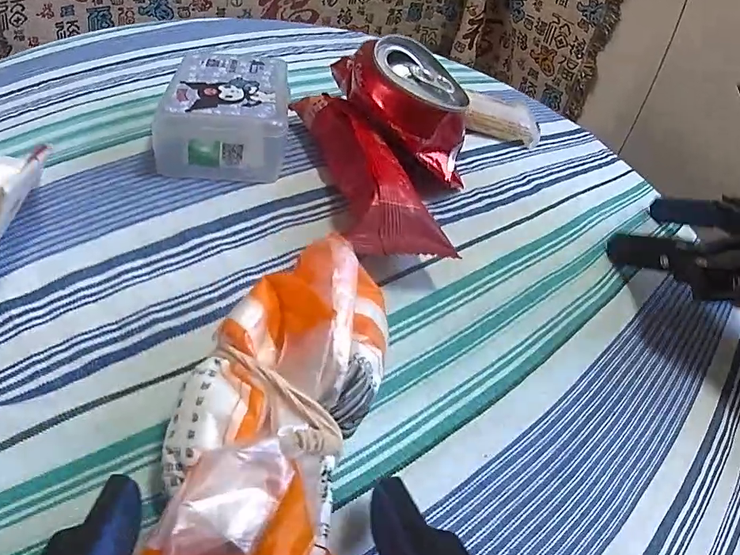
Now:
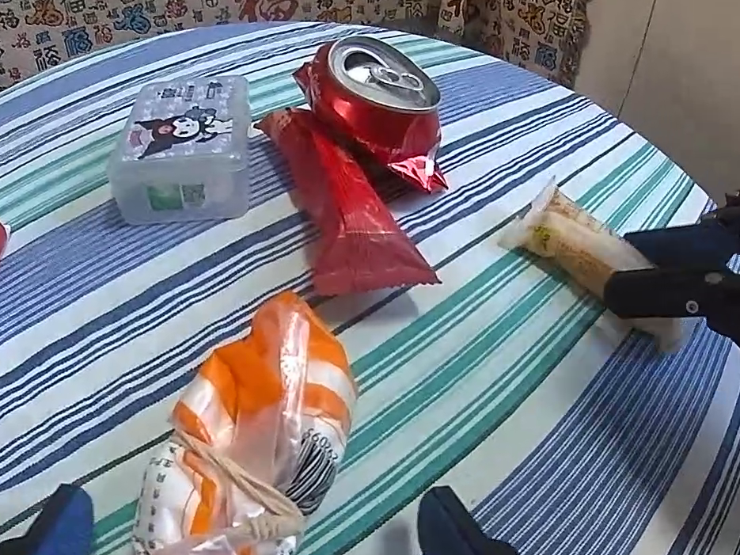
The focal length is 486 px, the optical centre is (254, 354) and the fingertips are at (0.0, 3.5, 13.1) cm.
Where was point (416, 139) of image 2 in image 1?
[446, 133]
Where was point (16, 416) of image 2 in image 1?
[32, 334]
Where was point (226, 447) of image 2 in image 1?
[270, 365]
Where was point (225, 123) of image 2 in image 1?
[268, 94]
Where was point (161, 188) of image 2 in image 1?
[202, 142]
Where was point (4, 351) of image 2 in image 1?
[24, 274]
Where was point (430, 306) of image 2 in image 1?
[446, 282]
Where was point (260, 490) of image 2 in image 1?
[306, 404]
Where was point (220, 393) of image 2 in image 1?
[267, 315]
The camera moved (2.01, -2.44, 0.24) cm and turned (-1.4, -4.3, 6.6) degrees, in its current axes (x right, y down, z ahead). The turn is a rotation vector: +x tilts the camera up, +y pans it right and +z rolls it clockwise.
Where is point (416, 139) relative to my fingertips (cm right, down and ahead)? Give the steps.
In image 1: (446, 133)
Lens distortion: too large to triangulate
Depth ≈ 17.7 cm
Right of the camera ≈ 6.6 cm
Down from the camera ≈ -8.8 cm
From the fingertips = (right, down, depth) - fingertips = (6.6, -8.8, 17.7) - (0.0, 3.5, 13.1) = (6.6, -12.3, 4.6) cm
Between the fingers? no
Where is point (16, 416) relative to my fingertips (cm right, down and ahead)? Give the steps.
In image 1: (32, 334)
Lens distortion: too large to triangulate
Depth ≈ 15.7 cm
Right of the camera ≈ -8.5 cm
Down from the camera ≈ 2.2 cm
From the fingertips = (right, down, depth) - fingertips = (-8.5, 2.2, 15.7) - (0.0, 3.5, 13.1) = (-8.5, -1.3, 2.6) cm
Between the fingers? no
